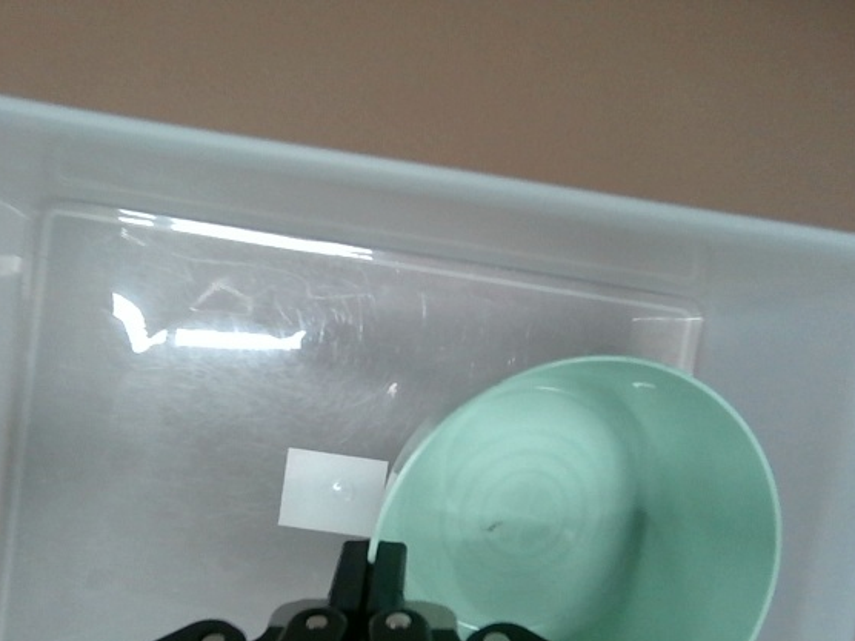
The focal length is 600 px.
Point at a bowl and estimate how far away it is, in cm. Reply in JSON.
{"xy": [588, 521], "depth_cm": 21.7}
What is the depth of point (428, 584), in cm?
20.7
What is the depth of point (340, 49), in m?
0.255
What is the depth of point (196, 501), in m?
0.265
